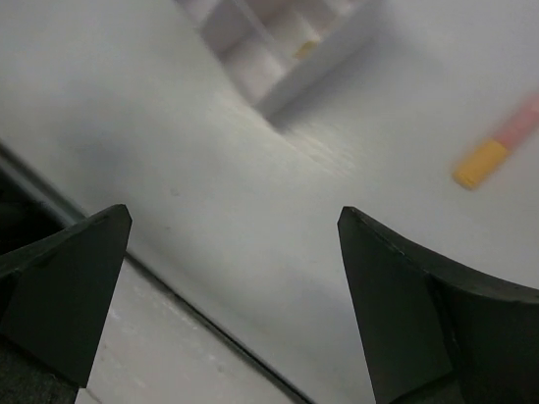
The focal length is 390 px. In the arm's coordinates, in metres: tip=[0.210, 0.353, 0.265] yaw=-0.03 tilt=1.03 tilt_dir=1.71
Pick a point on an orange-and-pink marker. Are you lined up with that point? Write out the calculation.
Orange-and-pink marker: pixel (531, 115)
Where the gripper would land if it went straight down: (313, 217)
Error right in the image ≈ 0.197 m
Error up in the image ≈ 0.090 m
Image right, in the arm's axes = (cos(yaw), sin(yaw)) = (cos(-0.03), sin(-0.03)) = (1.000, -0.030)
Image up, in the arm's axes = (-sin(yaw), cos(yaw)) = (0.030, 1.000)
Move = error right * image right + error up * image up = 0.197 * (1.000, -0.030) + 0.090 * (0.030, 1.000) = (0.200, 0.084) m
Target = tip + move = (0.210, 0.353) + (0.200, 0.084) = (0.410, 0.437) m
Distance to move = sqrt(0.200^2 + 0.084^2) = 0.217 m
Lined up (within 0.02 m)? 0.217 >= 0.02, so no
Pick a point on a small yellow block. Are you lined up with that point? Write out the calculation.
Small yellow block: pixel (490, 154)
Where the gripper would land if it went straight down: (313, 217)
Error right in the image ≈ 0.159 m
Error up in the image ≈ 0.055 m
Image right, in the arm's axes = (cos(yaw), sin(yaw)) = (cos(-0.03), sin(-0.03)) = (1.000, -0.030)
Image up, in the arm's axes = (-sin(yaw), cos(yaw)) = (0.030, 1.000)
Move = error right * image right + error up * image up = 0.159 * (1.000, -0.030) + 0.055 * (0.030, 1.000) = (0.161, 0.050) m
Target = tip + move = (0.210, 0.353) + (0.161, 0.050) = (0.371, 0.403) m
Distance to move = sqrt(0.161^2 + 0.050^2) = 0.169 m
Lined up (within 0.02 m)? 0.169 >= 0.02, so no
